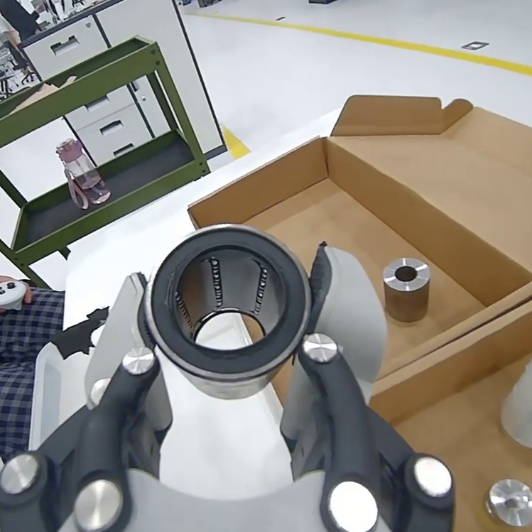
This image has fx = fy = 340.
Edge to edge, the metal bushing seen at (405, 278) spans 3.7 centimeters.
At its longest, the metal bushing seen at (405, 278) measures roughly 6.0 centimeters.
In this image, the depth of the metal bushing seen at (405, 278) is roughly 30.4 centimeters.
